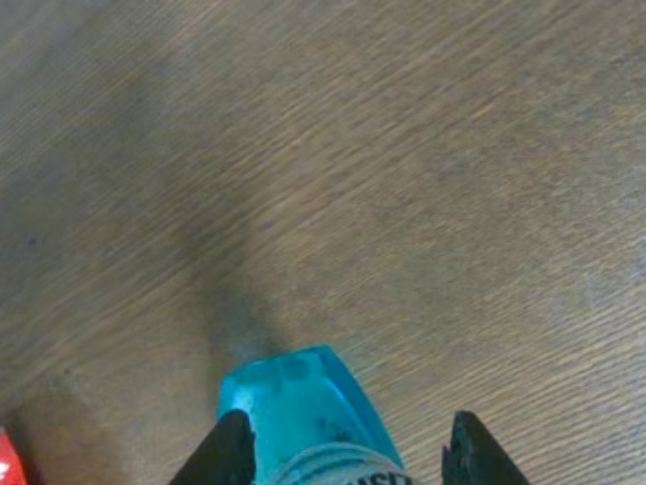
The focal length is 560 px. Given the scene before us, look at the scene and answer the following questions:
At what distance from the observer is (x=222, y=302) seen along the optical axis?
25.4 cm

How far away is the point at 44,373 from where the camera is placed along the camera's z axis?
0.941 ft

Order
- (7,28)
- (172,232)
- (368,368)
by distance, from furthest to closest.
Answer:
(7,28)
(172,232)
(368,368)

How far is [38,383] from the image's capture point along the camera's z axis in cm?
28.8

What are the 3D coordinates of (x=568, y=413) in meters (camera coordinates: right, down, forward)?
(0.092, 0.063, 0.205)

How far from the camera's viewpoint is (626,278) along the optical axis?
0.199 metres

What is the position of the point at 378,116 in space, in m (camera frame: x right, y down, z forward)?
(0.023, -0.052, 0.231)

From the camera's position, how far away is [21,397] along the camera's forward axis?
0.291 metres

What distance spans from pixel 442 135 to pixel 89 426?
215mm

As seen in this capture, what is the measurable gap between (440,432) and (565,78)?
14.5 cm

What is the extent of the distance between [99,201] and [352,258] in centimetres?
13.1

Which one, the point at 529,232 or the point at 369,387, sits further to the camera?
the point at 369,387

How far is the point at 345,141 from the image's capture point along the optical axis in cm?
23.6

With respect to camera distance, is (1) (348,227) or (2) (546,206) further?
(1) (348,227)

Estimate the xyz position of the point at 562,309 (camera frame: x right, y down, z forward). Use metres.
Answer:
(0.090, 0.025, 0.206)

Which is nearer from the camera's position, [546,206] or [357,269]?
[546,206]

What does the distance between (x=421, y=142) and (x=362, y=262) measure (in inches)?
2.13

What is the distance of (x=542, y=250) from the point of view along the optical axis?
0.209 meters

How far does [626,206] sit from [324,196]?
0.117m

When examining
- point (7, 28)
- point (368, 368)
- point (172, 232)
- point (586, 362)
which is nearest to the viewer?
point (586, 362)

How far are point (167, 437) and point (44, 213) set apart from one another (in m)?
0.128

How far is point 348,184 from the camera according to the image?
0.235 m

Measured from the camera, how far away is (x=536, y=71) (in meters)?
0.211
